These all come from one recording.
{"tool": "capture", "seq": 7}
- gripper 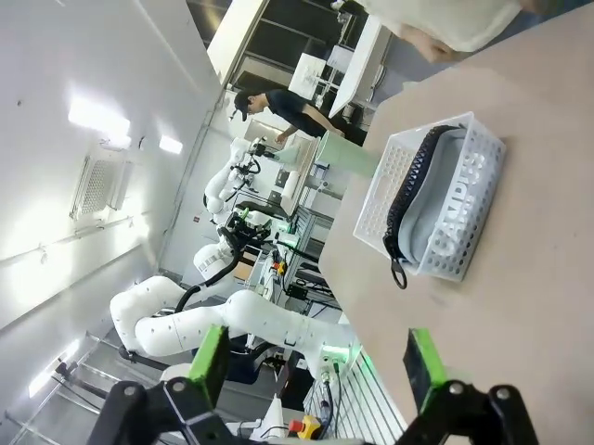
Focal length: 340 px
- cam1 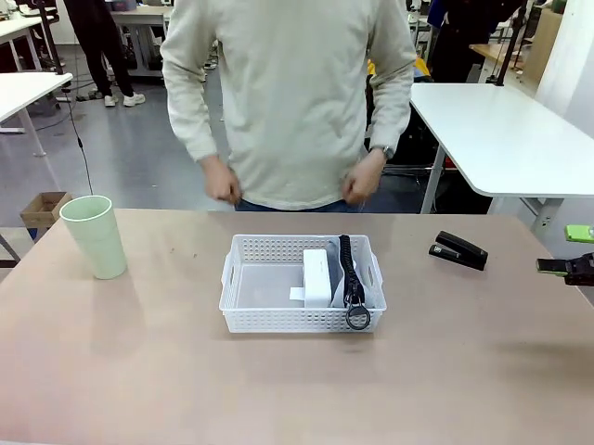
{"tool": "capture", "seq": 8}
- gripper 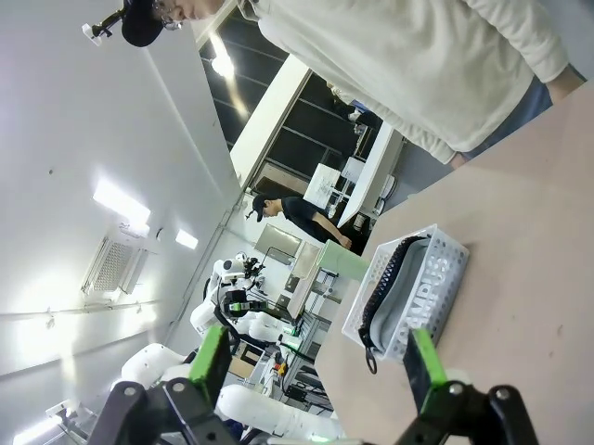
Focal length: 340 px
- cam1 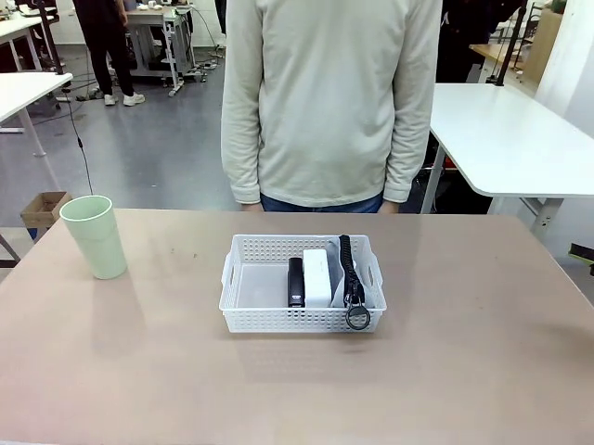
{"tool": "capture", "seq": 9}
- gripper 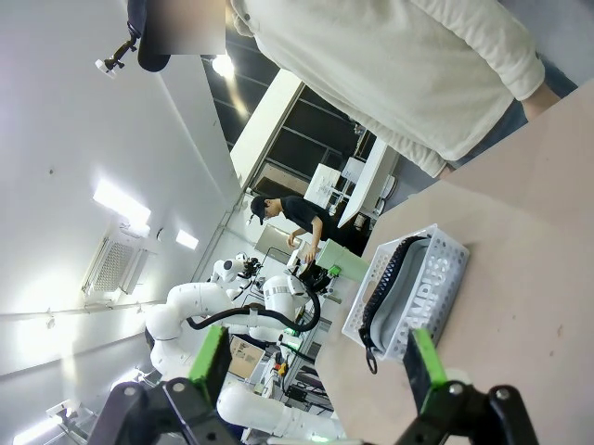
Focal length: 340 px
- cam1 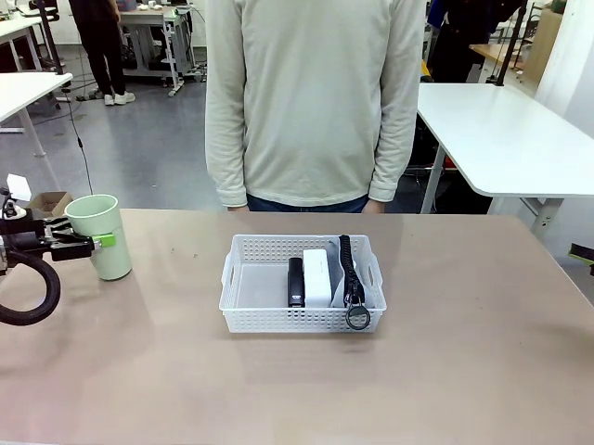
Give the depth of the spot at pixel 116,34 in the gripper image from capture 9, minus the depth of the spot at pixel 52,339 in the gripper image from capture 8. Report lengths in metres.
-0.7

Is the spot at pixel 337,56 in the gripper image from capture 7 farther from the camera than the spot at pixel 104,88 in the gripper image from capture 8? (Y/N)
Y

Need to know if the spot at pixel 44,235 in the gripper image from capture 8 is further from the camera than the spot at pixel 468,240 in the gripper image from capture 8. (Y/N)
Y

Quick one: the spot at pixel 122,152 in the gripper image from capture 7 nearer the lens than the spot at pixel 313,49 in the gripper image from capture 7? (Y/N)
Y

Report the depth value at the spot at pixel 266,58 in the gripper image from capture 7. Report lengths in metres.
4.4

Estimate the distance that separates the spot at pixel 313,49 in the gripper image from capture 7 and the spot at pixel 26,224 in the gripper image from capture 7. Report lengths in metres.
4.0

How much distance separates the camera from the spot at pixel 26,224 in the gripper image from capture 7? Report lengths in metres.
2.3

